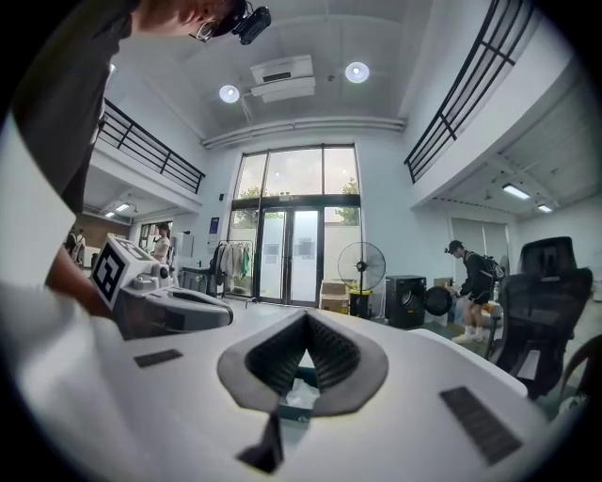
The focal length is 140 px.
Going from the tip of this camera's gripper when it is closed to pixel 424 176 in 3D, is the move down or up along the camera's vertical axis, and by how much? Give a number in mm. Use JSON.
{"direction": "up", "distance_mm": 1370}

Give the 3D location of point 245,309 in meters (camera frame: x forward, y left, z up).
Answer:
(2.749, 1.323, -1.505)

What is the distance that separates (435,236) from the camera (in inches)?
109.55

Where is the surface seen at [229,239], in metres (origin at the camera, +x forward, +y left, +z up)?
(3.771, 2.181, -0.003)

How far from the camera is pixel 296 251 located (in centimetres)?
345.2

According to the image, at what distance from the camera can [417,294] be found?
201.3cm

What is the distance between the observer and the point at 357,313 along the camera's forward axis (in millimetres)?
2461

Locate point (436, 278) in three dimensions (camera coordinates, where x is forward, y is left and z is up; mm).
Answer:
(2625, -3116, -925)

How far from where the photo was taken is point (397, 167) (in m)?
3.174

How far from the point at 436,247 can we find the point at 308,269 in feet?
10.620

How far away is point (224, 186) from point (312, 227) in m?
2.887

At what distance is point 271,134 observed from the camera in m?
3.693

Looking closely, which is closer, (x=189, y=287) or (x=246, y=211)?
(x=189, y=287)

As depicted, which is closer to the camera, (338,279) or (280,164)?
(338,279)

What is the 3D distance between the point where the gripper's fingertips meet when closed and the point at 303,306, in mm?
3471

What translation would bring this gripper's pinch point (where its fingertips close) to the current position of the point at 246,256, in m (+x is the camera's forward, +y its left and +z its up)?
(2.994, 1.355, -0.338)

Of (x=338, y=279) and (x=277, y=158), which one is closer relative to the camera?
(x=338, y=279)

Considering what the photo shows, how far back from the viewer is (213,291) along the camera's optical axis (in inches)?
123.19

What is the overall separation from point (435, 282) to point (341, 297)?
2401 mm

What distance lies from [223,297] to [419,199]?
5.337 m

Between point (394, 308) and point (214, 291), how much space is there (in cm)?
397.7

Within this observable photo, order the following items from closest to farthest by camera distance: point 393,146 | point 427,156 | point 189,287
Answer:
1. point 427,156
2. point 189,287
3. point 393,146

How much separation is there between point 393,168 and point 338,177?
1527 mm

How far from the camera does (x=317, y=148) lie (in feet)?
12.798

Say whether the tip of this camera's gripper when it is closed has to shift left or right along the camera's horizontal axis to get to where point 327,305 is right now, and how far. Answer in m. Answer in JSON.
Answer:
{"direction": "right", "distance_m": 0.378}

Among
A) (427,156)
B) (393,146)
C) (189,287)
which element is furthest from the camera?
(393,146)

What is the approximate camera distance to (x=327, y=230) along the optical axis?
11.298 feet
